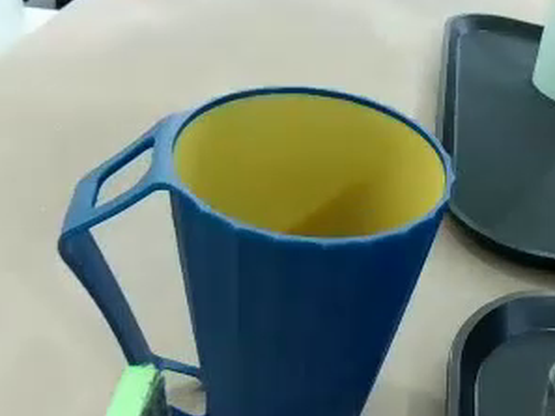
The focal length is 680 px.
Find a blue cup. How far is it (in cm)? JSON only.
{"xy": [311, 193], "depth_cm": 23.0}
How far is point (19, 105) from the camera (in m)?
0.400
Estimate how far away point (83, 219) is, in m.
0.174
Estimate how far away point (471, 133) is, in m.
0.439
